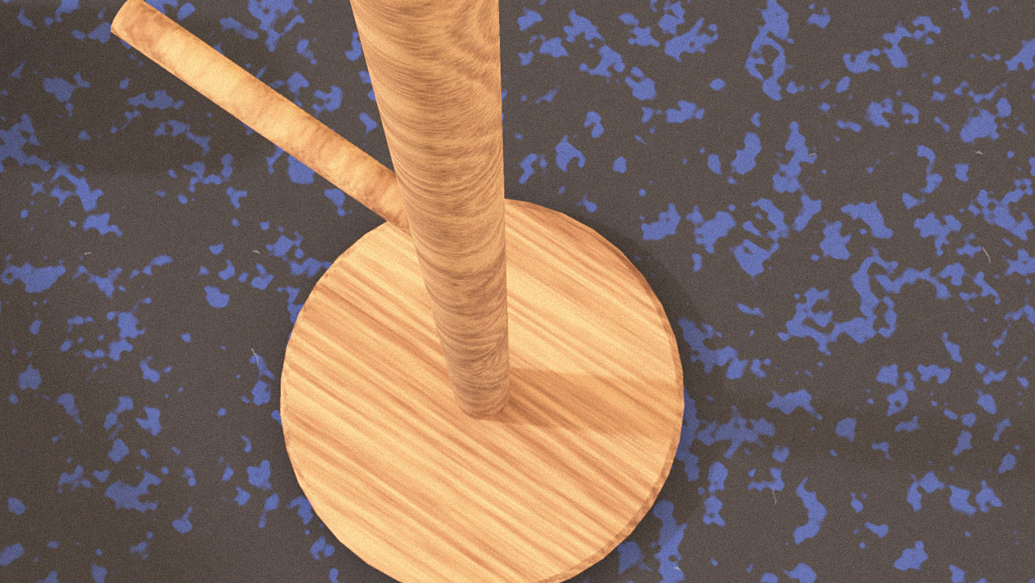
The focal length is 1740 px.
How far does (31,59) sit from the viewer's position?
2.191ft

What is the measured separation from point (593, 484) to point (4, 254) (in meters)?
0.24

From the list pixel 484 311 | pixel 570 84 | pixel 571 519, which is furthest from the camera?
pixel 570 84

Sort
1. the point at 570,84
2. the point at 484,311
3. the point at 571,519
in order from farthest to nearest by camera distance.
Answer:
the point at 570,84 > the point at 571,519 > the point at 484,311

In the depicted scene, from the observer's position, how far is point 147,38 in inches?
15.17

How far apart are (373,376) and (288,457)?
0.04m

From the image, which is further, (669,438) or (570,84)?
(570,84)

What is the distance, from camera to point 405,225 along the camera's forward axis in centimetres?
38.8

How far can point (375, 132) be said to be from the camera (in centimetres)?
66.2

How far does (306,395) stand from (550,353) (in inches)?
3.52

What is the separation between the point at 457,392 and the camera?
1.889ft

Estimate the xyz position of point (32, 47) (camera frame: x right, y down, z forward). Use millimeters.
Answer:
(-186, -93, 669)

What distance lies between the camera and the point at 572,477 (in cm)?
62.3

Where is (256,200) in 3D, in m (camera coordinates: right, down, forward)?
(-0.098, -0.034, 0.657)

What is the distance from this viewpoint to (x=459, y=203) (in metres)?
0.31

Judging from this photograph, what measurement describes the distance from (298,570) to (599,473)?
0.11 metres

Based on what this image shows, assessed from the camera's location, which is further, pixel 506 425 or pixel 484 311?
pixel 506 425

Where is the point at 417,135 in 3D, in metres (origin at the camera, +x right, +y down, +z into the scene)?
(-0.016, -0.024, 0.272)

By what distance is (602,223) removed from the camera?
2.150 ft

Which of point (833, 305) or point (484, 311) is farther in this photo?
point (833, 305)

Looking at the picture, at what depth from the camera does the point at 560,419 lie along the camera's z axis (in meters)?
0.63

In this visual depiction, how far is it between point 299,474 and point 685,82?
0.21 m

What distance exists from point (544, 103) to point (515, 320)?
8.8cm
